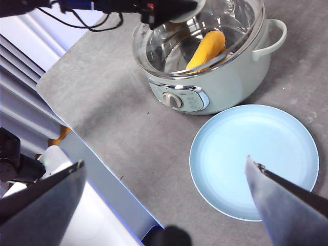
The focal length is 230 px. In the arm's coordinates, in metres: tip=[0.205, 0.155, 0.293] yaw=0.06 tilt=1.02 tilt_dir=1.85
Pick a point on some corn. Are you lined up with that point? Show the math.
Corn: at (206, 49)
Where the gripper would land if lowered vertically: (228, 240)
Offset right in the image ≈ 0.015 m (as if seen from straight overhead; perspective puts the point's pixel left of the landing spot)
Offset up in the image ≈ 0.323 m
Image right, in the arm's axes = (cos(yaw), sin(yaw)) = (cos(0.06), sin(0.06)) = (0.998, 0.060)
Image up, in the arm's axes = (-sin(yaw), cos(yaw)) = (-0.060, 0.998)
Move = offset right × image right + offset up × image up = 0.015 × (0.998, 0.060) + 0.323 × (-0.060, 0.998) = (-0.004, 0.323) m
Goal = tip + move = (0.205, 0.155) + (-0.004, 0.323) = (0.201, 0.478) m
Length of the move = √((-0.004)² + 0.323²) = 0.323 m
Lined up (within 0.02 m)? 0.323 ≥ 0.02, so no
